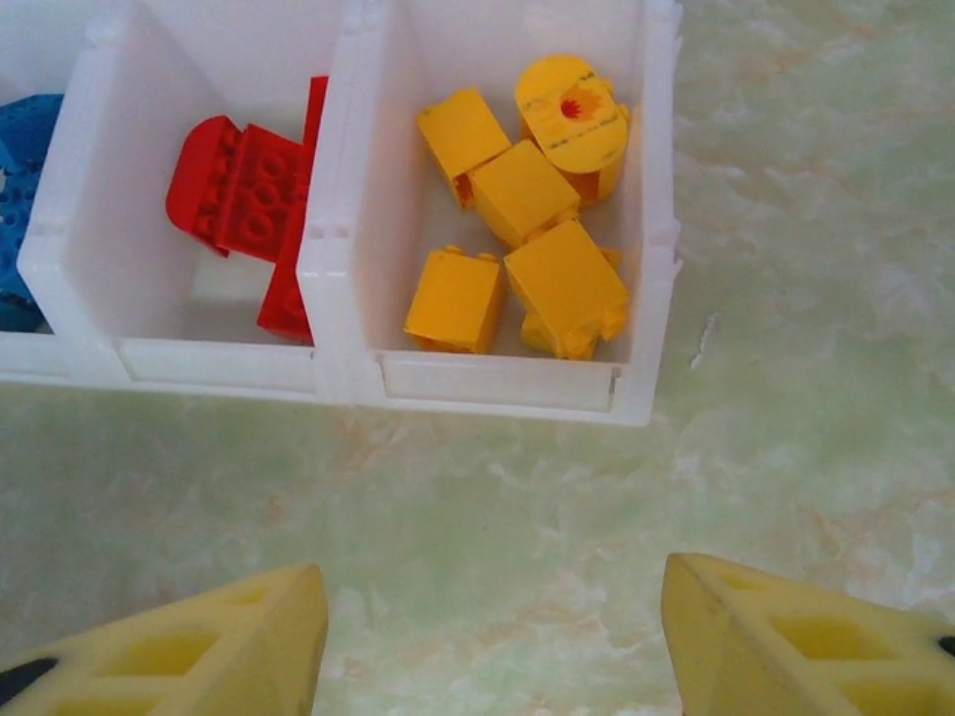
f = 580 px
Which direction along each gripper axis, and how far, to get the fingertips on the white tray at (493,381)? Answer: right: 0.3 centimeters, then down: 3.1 centimeters, then forward: 13.4 centimeters
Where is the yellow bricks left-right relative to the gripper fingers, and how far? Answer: right: 1.6 centimeters
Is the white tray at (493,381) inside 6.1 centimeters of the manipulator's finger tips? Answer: no
